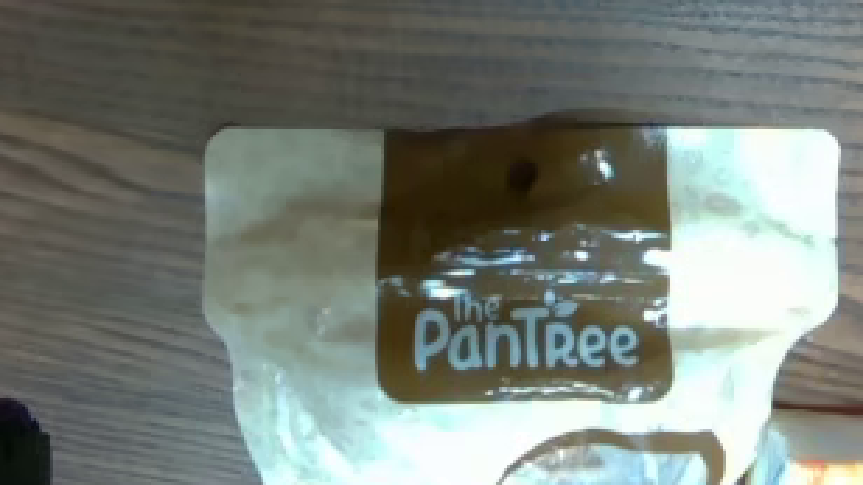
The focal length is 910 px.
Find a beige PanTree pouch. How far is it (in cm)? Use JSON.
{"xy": [514, 301], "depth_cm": 21.2}
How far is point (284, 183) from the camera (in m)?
0.220
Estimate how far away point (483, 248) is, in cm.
21.4
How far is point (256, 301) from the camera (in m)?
0.217
